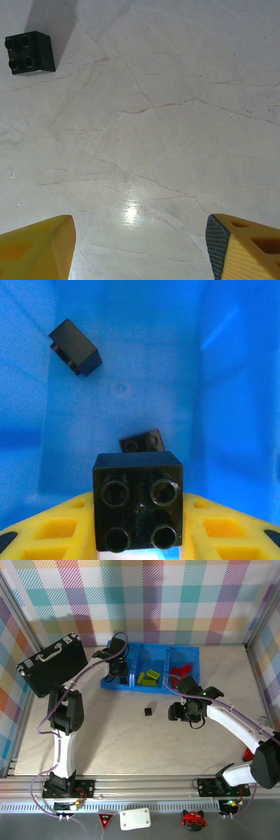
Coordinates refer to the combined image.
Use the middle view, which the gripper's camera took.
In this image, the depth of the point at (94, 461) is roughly 19cm.
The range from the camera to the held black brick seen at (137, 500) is 8cm.
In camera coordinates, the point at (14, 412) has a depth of 15cm.
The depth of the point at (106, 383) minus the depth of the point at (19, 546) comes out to 14cm.
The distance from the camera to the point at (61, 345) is 17cm.
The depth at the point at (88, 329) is 20cm.
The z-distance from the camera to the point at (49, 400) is 19cm.
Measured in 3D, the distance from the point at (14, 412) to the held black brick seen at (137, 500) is 12cm.
